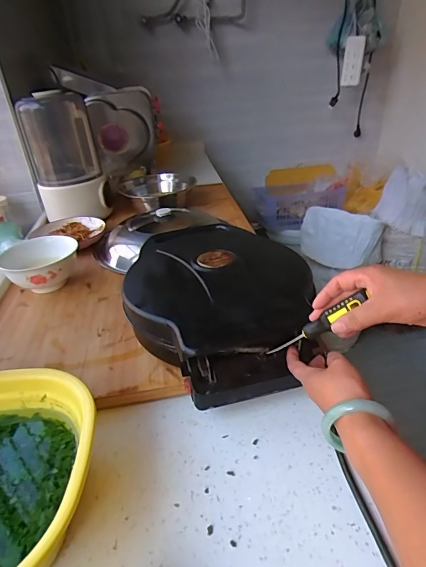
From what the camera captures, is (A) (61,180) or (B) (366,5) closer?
(A) (61,180)

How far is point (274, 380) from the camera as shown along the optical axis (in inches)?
19.24

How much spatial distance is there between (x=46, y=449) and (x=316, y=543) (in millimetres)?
309

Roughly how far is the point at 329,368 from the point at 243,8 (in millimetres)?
1878

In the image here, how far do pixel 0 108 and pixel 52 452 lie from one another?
96.8cm

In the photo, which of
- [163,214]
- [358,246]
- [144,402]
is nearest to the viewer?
[144,402]

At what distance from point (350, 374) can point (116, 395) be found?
1.054ft

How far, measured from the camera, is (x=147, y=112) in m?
1.302

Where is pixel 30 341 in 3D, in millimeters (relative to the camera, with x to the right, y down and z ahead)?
(-311, 99, 637)

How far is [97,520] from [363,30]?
6.810 feet

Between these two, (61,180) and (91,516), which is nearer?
(91,516)

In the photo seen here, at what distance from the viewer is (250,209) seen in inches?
89.47

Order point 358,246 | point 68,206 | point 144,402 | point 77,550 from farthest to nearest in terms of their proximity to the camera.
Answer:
point 358,246 → point 68,206 → point 144,402 → point 77,550

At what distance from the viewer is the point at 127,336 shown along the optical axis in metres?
0.628

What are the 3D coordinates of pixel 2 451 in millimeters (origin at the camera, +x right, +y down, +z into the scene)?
(-245, 195, 434)

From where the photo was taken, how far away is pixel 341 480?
0.423m

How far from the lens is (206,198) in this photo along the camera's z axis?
126.2 cm

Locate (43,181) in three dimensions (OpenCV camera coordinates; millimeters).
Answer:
(-467, -281, 1029)

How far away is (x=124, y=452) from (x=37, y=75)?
118.4cm

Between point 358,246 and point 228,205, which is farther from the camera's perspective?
point 358,246

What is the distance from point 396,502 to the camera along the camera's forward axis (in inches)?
9.91

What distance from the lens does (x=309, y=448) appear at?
462 mm

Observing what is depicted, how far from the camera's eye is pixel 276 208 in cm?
205.9
